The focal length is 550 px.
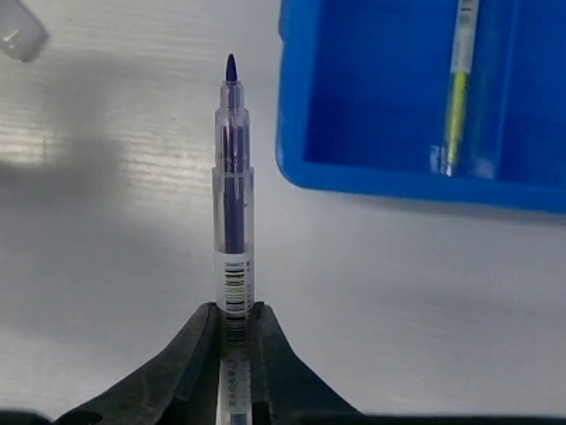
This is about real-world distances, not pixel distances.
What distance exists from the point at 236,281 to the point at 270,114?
0.174m

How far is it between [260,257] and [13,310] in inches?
5.65

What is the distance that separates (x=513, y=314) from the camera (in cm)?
29.6

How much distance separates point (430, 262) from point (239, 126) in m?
0.195

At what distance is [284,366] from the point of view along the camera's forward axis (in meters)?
0.097

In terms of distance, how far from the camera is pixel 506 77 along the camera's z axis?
0.957ft

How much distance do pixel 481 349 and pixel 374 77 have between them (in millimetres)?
156

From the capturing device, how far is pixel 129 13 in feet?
0.974

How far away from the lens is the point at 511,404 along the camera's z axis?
297 millimetres

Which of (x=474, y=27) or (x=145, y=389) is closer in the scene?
(x=145, y=389)

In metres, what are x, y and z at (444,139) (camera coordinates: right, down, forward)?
(0.084, -0.038, 0.294)

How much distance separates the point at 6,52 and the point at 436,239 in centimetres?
25.2

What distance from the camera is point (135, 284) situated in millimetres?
299

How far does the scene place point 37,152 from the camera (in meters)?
0.299

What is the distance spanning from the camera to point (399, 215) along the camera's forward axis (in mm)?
297

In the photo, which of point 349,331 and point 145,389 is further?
point 349,331

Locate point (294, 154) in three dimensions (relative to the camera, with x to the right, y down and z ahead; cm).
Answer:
(0.4, -2.2, 21.4)

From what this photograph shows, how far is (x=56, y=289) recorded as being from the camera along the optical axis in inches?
11.82

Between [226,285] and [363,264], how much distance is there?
17.0 cm

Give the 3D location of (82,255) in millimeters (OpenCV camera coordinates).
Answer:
(-111, 24, 300)
